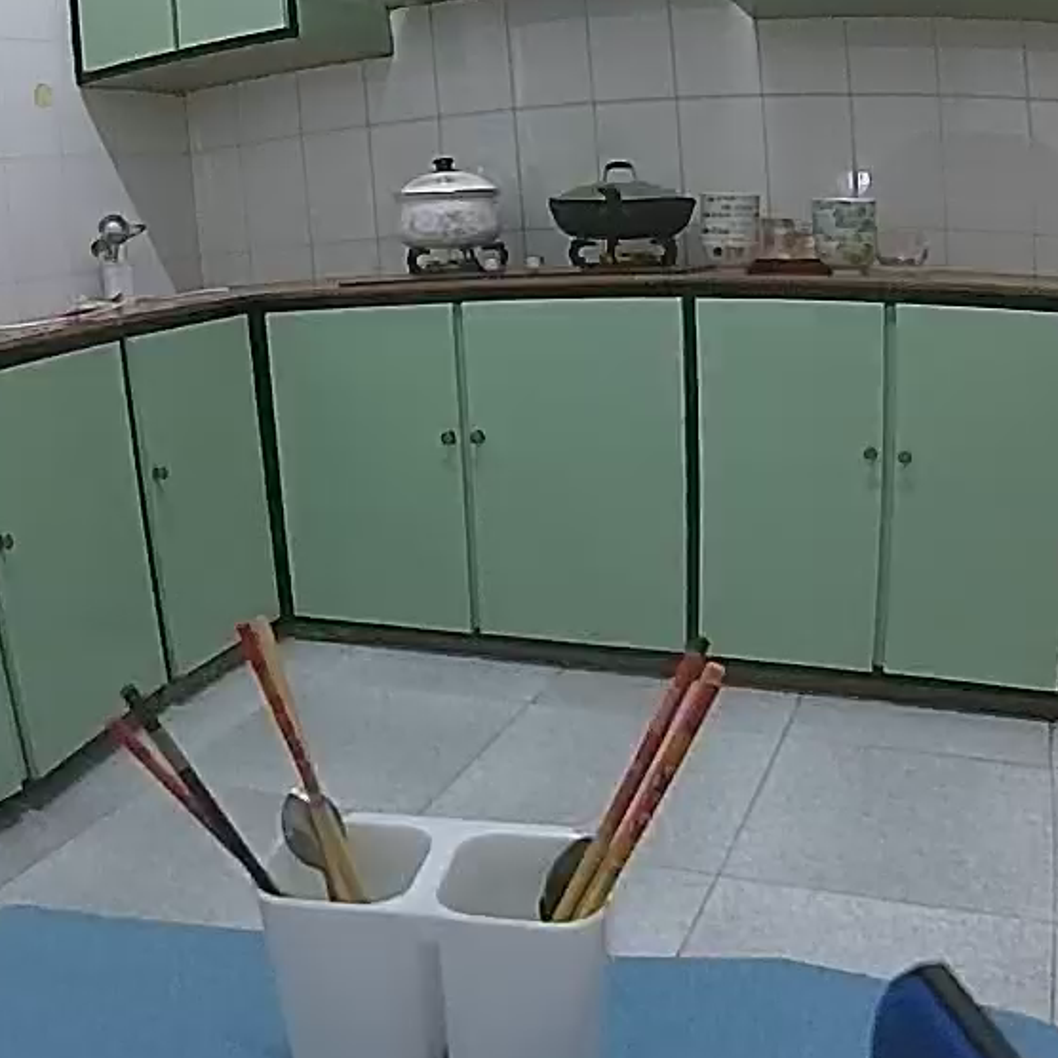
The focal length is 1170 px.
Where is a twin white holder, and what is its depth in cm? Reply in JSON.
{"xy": [411, 979], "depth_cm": 48.0}
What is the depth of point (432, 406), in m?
2.295
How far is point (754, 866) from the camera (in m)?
1.589
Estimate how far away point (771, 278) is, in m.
1.897
